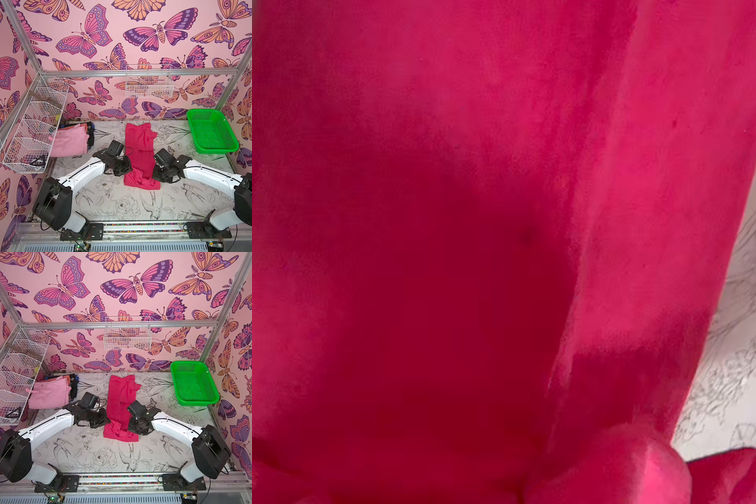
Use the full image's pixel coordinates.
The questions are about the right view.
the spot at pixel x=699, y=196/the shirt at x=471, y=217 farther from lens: the spot at pixel x=699, y=196
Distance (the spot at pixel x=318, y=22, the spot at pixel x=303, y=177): 3 centimeters
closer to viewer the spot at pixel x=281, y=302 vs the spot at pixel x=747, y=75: the spot at pixel x=281, y=302
